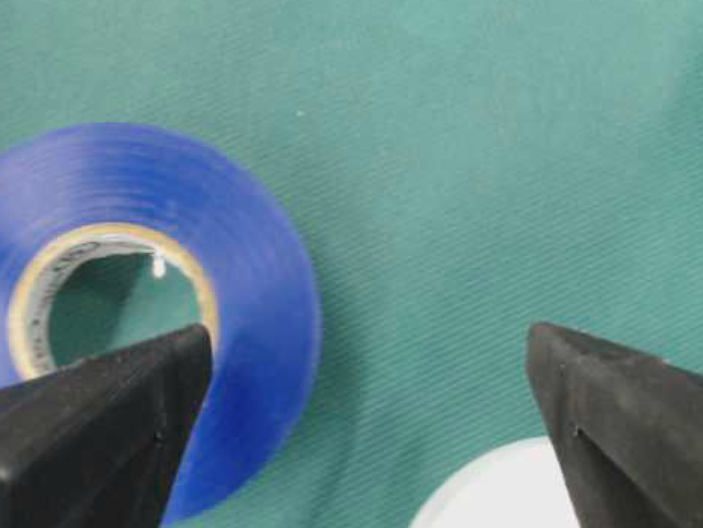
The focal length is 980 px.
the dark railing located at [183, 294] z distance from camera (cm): not in view
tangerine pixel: tangerine not found
real distance the blue roll located at [250, 292] to point [473, 18] (cm): 8.0
